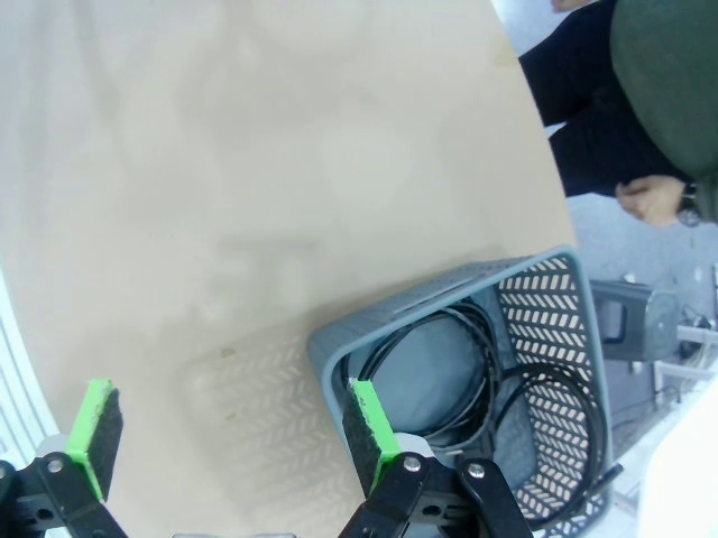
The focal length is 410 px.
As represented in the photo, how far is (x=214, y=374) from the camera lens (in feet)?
1.11

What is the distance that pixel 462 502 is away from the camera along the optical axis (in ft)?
0.29

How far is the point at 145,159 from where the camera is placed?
0.32m

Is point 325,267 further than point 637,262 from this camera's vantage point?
No

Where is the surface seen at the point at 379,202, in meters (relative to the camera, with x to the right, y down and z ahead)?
(0.018, -0.067, 0.362)

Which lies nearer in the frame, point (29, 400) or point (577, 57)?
point (29, 400)

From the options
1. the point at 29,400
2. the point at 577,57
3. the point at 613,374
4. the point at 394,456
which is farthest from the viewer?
the point at 613,374

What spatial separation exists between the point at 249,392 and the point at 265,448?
57mm

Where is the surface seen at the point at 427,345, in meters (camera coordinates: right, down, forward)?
(0.066, 0.066, 0.383)

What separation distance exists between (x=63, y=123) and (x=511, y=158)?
452 millimetres

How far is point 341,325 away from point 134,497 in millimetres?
279

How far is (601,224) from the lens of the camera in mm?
1151

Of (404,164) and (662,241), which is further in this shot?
(662,241)

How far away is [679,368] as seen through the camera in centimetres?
101.6

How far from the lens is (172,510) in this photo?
0.33 meters

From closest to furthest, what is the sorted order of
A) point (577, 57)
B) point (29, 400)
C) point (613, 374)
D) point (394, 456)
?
point (394, 456) → point (29, 400) → point (577, 57) → point (613, 374)

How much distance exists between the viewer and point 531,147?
15.48 inches

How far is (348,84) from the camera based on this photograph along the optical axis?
0.35 meters

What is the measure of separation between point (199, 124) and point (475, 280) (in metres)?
0.27

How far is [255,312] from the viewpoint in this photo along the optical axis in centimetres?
34.3

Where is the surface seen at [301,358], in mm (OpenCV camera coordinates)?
(-51, 72, 352)

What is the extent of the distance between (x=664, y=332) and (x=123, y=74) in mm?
1254

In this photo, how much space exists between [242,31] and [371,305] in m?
0.29
